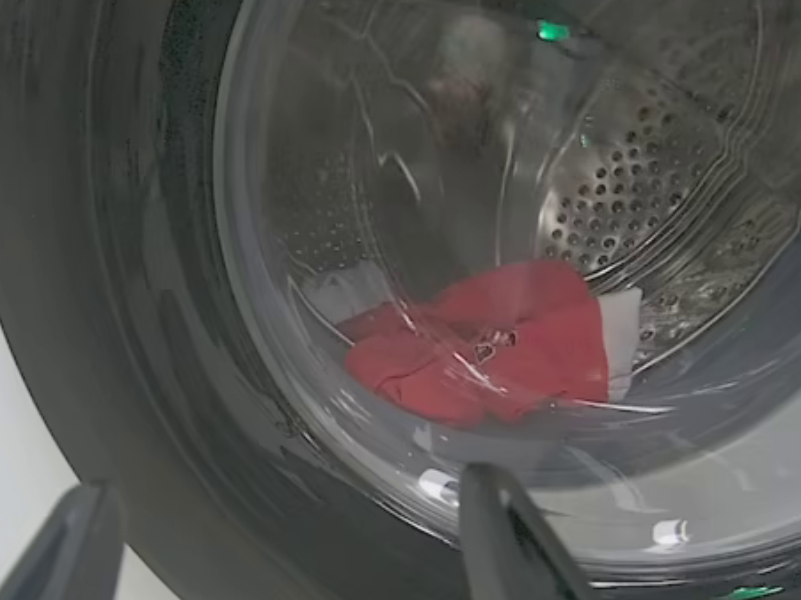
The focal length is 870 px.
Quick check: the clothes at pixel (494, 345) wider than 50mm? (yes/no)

yes

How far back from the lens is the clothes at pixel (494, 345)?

42.5cm

